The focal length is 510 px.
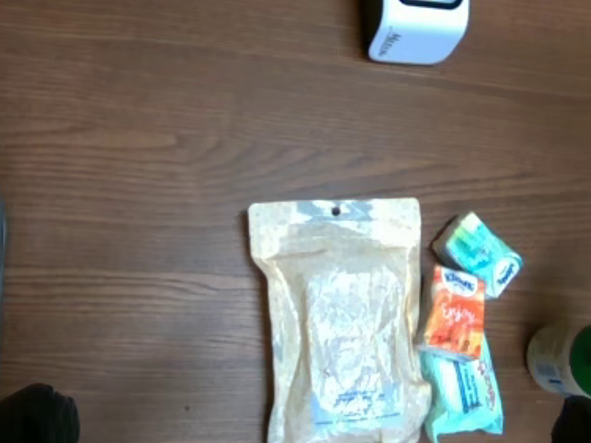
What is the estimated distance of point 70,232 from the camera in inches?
16.63

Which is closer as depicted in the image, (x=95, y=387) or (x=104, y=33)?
(x=95, y=387)

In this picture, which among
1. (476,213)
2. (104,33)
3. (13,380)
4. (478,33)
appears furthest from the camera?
(478,33)

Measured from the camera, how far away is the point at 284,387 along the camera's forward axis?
1.355 feet

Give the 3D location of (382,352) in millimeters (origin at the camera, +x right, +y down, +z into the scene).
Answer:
(74, 111, 431)

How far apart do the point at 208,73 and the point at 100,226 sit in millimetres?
171

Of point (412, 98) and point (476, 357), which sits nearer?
point (476, 357)

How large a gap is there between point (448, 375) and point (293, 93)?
29.8 centimetres

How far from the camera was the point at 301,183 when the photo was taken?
47.9cm

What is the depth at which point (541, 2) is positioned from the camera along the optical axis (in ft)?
1.951

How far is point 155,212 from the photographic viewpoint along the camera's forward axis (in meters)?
0.442

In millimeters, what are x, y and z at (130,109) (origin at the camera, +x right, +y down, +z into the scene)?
(-145, -98, 455)

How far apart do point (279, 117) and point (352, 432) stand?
0.288 m

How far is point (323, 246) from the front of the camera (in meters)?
0.446

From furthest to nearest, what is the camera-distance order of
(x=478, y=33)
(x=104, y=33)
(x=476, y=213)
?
1. (x=478, y=33)
2. (x=476, y=213)
3. (x=104, y=33)

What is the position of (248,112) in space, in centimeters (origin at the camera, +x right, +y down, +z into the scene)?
(-4.4, -10.1, 48.1)

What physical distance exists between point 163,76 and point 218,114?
0.059 m

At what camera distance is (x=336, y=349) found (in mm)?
424

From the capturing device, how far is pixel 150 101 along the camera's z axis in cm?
46.1

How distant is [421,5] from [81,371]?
43.2 cm

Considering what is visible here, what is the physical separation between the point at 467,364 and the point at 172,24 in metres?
0.412

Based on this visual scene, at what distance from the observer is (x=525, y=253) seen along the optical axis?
523mm
